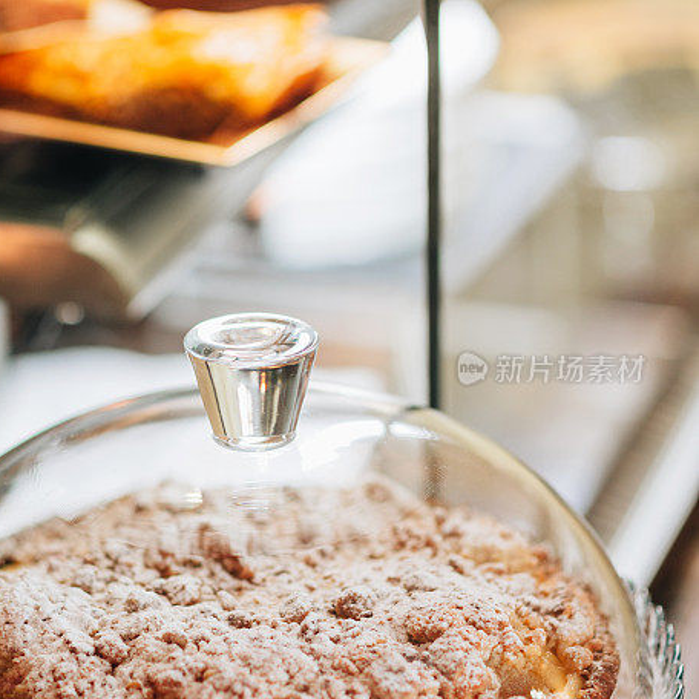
Please work out how wide the glass knob handle is. Spell it out.
five centimetres
i need the depth for the glass knob handle
Spell it out.
seventy-one centimetres
